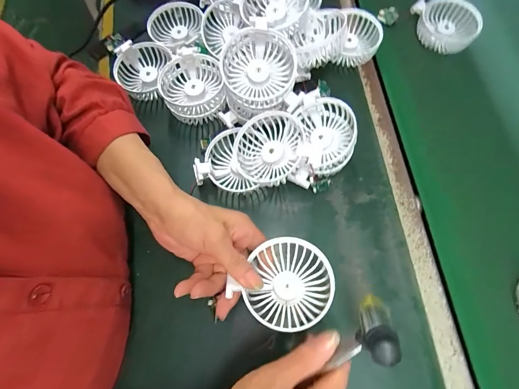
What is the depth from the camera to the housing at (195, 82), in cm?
41.6
